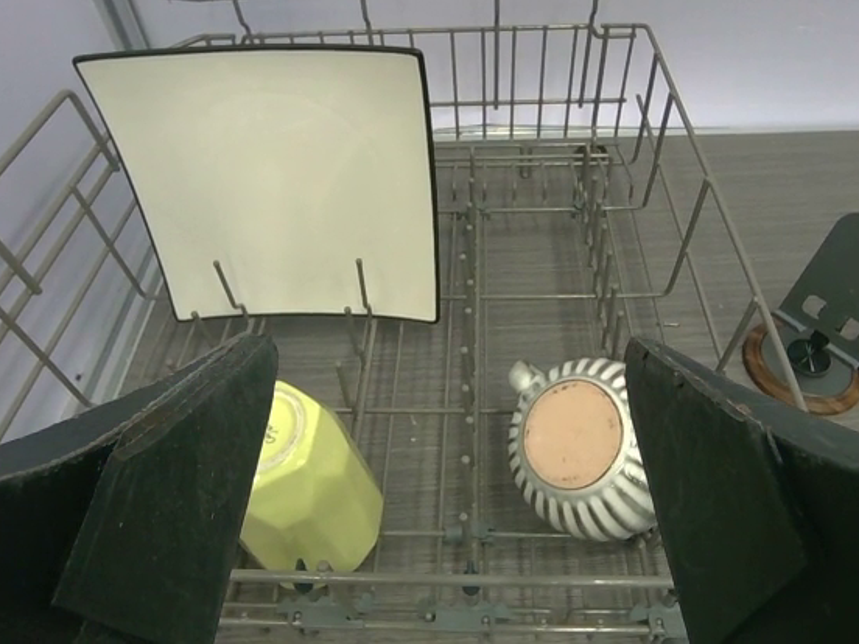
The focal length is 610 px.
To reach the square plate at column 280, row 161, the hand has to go left.
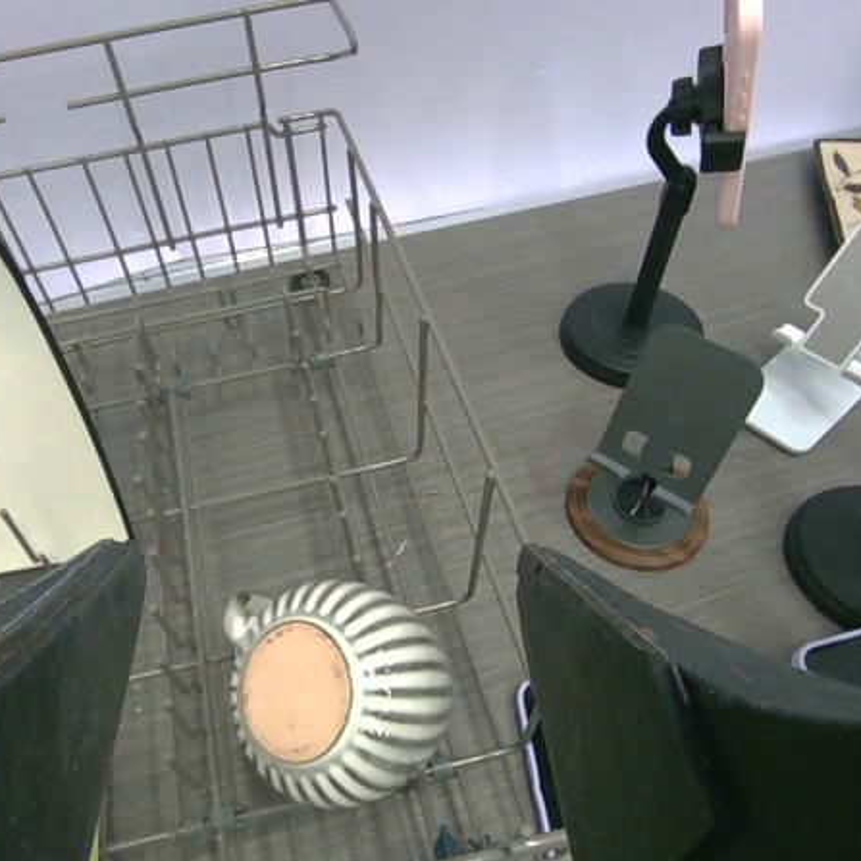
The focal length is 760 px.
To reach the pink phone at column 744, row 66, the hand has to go right.
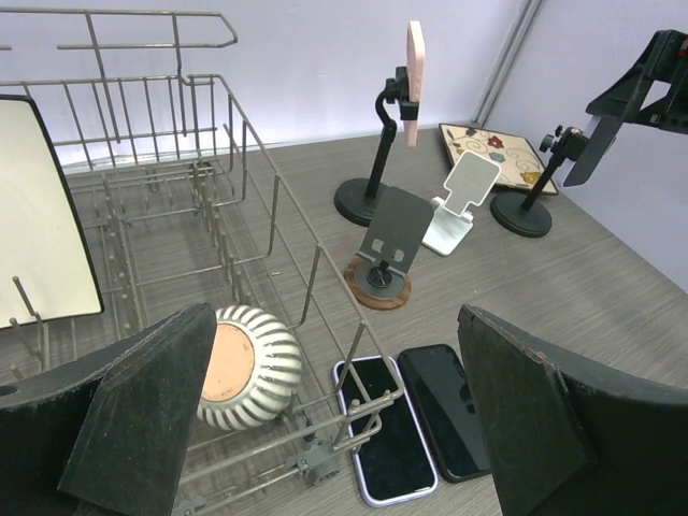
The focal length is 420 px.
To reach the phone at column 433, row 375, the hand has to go right.
